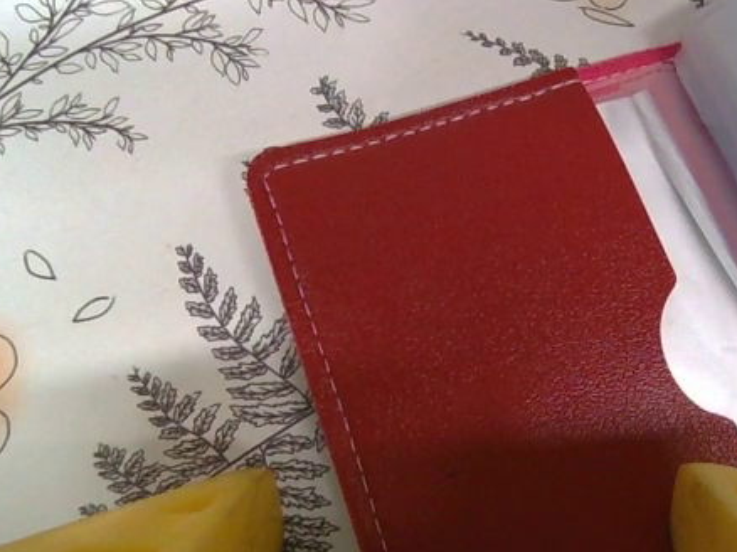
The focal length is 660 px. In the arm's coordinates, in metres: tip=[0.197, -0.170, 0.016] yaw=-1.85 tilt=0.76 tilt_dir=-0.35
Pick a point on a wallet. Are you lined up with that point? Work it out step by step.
Wallet: pixel (475, 307)
Spot straight below the gripper: (475, 496)
Error right in the image ≈ 0.000 m
Error up in the image ≈ 0.028 m
Image right, in the arm's axes = (cos(yaw), sin(yaw)) = (cos(-1.85), sin(-1.85)) = (-0.276, -0.961)
Image up, in the arm's axes = (-sin(yaw), cos(yaw)) = (0.961, -0.276)
Move = error right × image right + error up × image up = 0.000 × (-0.276, -0.961) + 0.028 × (0.961, -0.276) = (0.027, -0.008) m
Goal = tip + move = (0.197, -0.170) + (0.027, -0.008) = (0.224, -0.178) m
Length of the move = √(0.027² + (-0.008)²) = 0.028 m
Lined up (within 0.02 m)? 0.028 ≥ 0.02, so no
